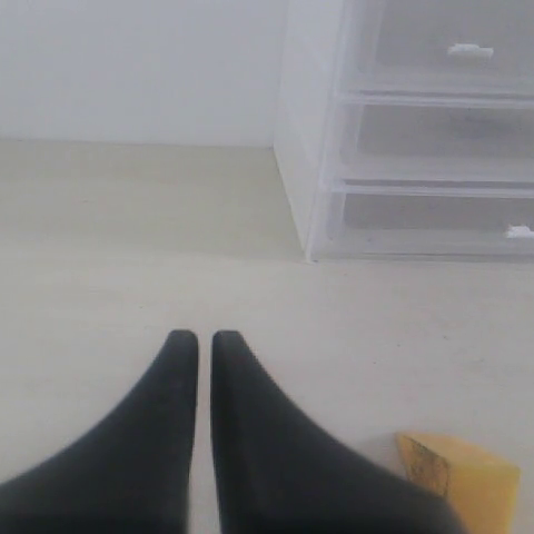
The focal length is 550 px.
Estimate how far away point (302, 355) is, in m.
0.38
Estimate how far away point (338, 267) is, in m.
0.47
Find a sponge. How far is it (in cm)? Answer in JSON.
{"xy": [458, 482], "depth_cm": 26.4}
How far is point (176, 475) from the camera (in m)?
0.06
